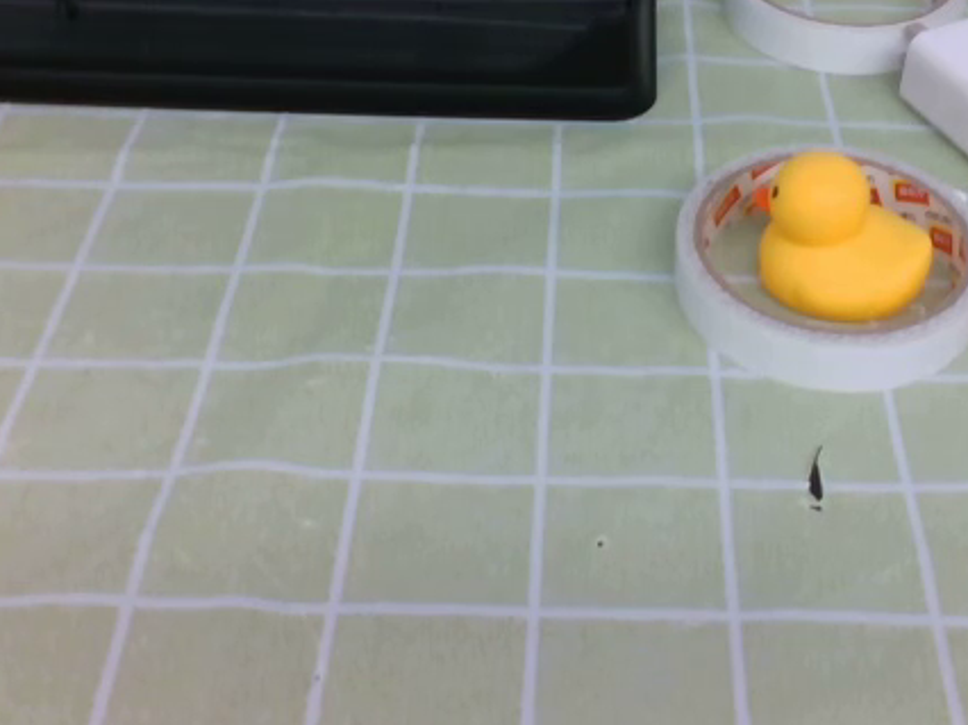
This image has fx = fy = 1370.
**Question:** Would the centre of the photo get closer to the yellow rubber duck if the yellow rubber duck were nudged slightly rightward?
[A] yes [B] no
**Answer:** B

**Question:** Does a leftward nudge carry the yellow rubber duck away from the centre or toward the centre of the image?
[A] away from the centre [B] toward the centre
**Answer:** B

